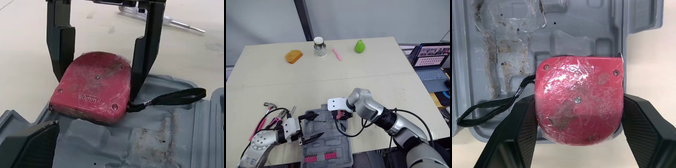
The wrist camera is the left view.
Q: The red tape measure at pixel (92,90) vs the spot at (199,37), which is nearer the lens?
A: The red tape measure at pixel (92,90).
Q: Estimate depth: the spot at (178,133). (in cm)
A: 17.5 centimeters.
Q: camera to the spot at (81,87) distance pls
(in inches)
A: 7.6 inches.
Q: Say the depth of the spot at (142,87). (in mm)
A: 215 millimeters.
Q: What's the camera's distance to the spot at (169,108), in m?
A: 0.201 meters.
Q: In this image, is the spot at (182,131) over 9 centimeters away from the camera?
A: Yes.
